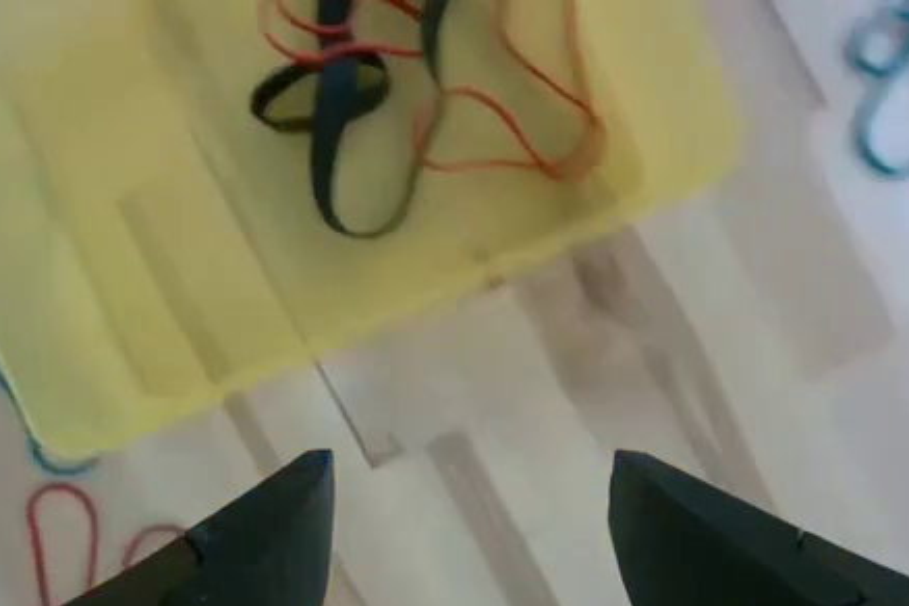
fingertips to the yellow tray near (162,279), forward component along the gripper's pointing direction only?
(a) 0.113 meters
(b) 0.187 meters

b

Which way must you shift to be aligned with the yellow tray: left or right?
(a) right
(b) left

b

